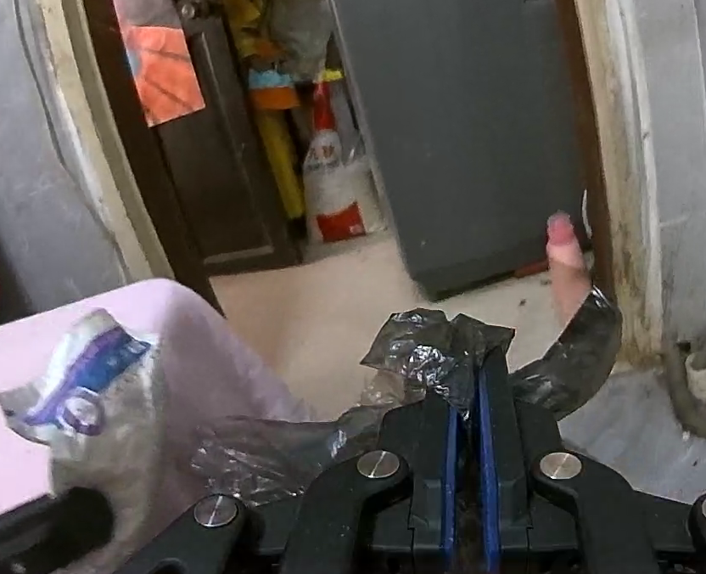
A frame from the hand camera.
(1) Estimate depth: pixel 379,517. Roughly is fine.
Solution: 7 centimetres
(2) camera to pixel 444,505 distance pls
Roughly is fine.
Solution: 7 centimetres
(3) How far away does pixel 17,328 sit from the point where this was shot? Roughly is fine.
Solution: 41 centimetres
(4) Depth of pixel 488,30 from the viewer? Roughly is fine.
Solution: 86 centimetres
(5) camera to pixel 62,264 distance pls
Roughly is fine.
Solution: 71 centimetres
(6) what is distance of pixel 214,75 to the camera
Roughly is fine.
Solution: 131 centimetres
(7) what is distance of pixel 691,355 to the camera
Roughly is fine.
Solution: 67 centimetres
